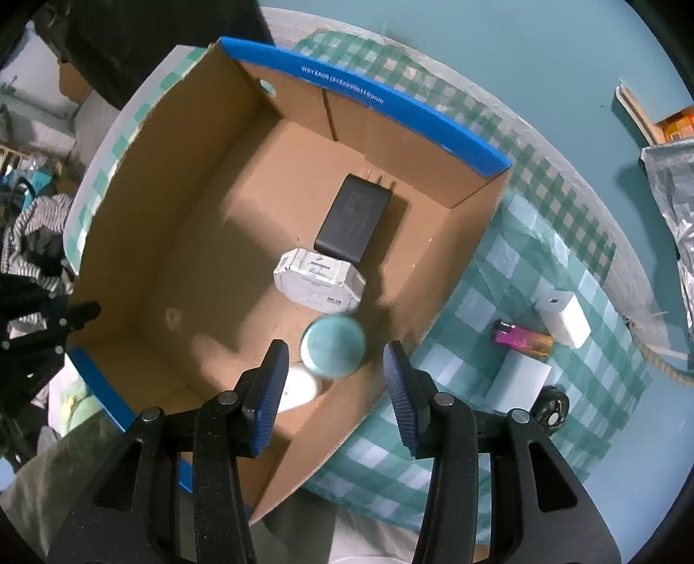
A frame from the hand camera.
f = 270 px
farthest of pixel (443,393) and pixel (168,255):
pixel (168,255)
pixel (463,179) depth value:
16 cm
camera range to pixel (465,109):
52 cm
pixel (465,109) / pixel (238,67) distance:
60 cm
